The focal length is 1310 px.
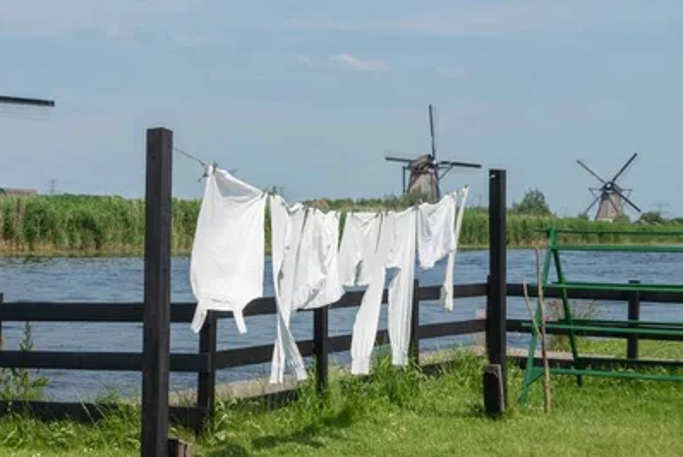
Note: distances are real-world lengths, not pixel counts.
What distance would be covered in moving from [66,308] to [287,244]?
215 cm

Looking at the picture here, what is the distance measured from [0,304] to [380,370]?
3.60 meters

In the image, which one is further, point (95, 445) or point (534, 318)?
point (534, 318)

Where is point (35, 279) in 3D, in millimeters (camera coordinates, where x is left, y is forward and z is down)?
(8636, 36681, 1433)

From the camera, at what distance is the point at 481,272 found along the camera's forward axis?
4327cm

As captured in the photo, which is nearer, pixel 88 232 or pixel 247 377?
pixel 247 377

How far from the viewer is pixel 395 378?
1237 cm

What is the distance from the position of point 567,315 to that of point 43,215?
3582 centimetres

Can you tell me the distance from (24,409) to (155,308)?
3.76 meters

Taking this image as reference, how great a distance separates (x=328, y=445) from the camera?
10.1 meters

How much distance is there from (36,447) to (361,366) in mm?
2712

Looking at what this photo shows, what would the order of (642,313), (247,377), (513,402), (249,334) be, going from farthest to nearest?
(642,313)
(249,334)
(247,377)
(513,402)

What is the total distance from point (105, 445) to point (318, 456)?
69.2 inches

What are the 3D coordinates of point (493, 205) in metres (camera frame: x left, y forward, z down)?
(-1.49, 12.94, -0.23)

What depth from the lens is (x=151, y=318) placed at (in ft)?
24.9

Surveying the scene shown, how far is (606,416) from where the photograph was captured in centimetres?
1183

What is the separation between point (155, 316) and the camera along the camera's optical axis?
7592 mm

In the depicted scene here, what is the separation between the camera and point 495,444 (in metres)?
10.2

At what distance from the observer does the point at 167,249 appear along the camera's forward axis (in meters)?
7.70

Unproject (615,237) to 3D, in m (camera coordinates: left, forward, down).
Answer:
(-15.08, 73.24, 0.51)

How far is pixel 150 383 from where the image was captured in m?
7.60

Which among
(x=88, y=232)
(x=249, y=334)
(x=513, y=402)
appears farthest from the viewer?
(x=88, y=232)

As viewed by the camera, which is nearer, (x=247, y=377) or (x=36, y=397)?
(x=36, y=397)
